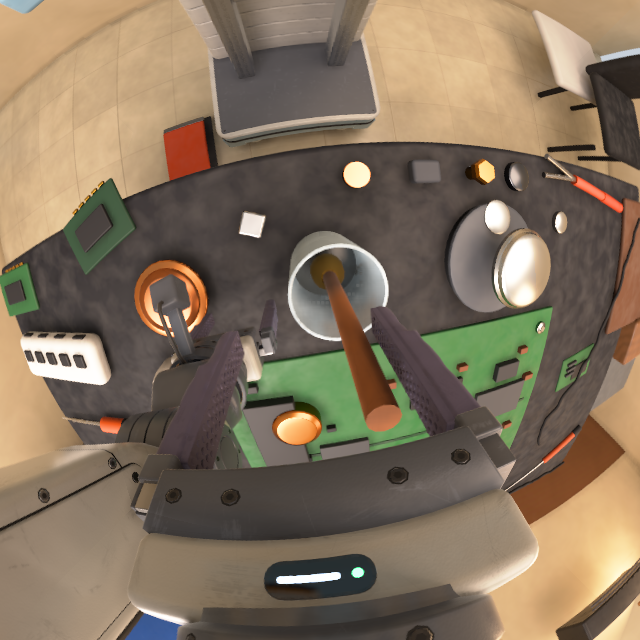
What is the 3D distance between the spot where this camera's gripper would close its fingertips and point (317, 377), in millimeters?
298

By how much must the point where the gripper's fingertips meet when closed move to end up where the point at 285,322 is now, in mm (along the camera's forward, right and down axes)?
(252, -44, -3)

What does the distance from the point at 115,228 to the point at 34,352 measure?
33.5 centimetres

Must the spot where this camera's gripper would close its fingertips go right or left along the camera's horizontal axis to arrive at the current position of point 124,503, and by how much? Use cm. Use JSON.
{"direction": "left", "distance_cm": 5.9}

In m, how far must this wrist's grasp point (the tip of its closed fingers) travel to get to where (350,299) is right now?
0.194

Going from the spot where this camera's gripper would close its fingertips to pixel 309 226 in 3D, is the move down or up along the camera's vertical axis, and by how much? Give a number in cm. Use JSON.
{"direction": "up", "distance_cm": 13.6}

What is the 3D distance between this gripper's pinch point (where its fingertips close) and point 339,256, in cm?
23.7

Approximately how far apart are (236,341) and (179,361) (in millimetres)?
73

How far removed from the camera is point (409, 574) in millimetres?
30

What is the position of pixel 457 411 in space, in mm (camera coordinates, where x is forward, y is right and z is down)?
(76, 43, 29)

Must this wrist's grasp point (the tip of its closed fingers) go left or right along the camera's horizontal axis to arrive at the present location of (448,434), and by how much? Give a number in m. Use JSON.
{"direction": "right", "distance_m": 0.040}

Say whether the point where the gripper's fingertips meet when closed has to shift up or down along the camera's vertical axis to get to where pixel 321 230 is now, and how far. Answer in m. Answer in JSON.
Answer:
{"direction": "up", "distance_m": 0.131}

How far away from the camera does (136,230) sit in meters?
0.341

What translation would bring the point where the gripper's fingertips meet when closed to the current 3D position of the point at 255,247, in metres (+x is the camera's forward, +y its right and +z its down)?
(0.204, -0.082, -0.109)

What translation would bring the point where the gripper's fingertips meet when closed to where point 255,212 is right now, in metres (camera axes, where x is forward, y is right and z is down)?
(0.185, -0.080, -0.154)

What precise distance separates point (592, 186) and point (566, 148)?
1.046 metres

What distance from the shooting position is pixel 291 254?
0.380 metres

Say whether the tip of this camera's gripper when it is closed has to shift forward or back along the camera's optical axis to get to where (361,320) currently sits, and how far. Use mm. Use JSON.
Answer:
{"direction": "forward", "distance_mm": 124}

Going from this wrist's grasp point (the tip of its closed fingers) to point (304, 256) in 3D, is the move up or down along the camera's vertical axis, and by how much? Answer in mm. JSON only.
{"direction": "up", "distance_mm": 65}

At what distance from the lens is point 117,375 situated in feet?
1.423
